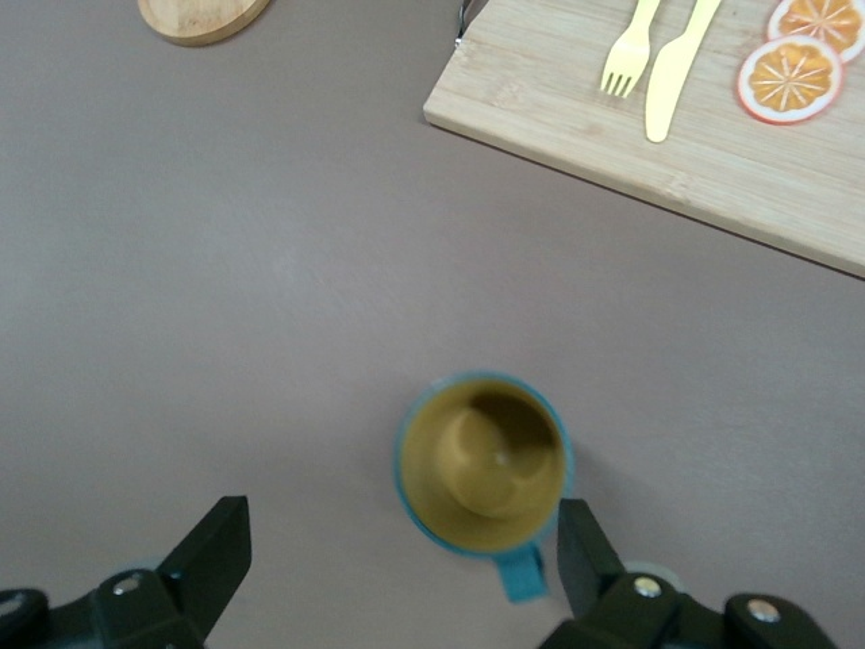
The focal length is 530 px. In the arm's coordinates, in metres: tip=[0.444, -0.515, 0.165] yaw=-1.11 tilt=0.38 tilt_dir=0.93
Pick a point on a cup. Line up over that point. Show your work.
Cup: pixel (483, 463)
Spot straight below the gripper: (470, 497)
Offset right in the picture ≈ 0.009 m
Offset up in the picture ≈ 0.020 m
Picture right, in the arm's axes = (cos(yaw), sin(yaw)) = (cos(-1.11), sin(-1.11)) = (0.445, -0.896)
Picture up, in the arm's axes = (-sin(yaw), cos(yaw)) = (0.896, 0.445)
Move = offset right × picture right + offset up × picture up = 0.009 × (0.445, -0.896) + 0.020 × (0.896, 0.445) = (0.022, 0.001) m
New position = tip + move = (0.444, -0.515) + (0.022, 0.001) = (0.466, -0.514) m
Distance to move = √(0.022² + 0.001²) = 0.022 m
Lined up already (within 0.02 m)? 0.022 ≥ 0.02, so no
